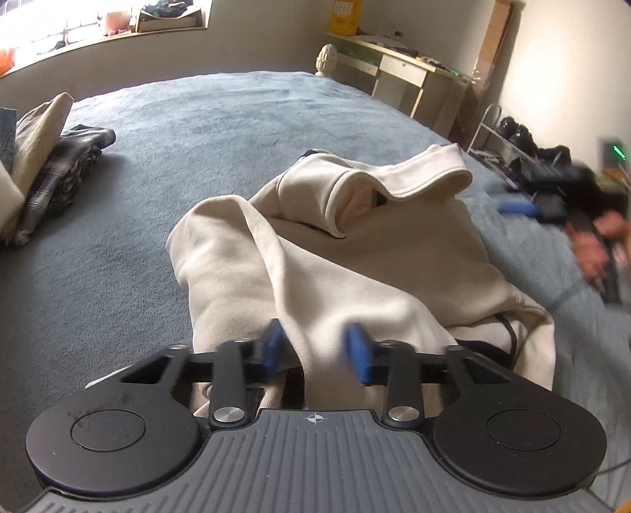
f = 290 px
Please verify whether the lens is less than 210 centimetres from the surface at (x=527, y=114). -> Yes
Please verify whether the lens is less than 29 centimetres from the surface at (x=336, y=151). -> No
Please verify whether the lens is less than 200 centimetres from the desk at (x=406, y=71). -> Yes
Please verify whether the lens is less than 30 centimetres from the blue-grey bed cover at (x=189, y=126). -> No
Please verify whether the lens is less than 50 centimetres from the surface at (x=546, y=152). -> No
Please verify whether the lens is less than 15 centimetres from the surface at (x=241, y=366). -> Yes
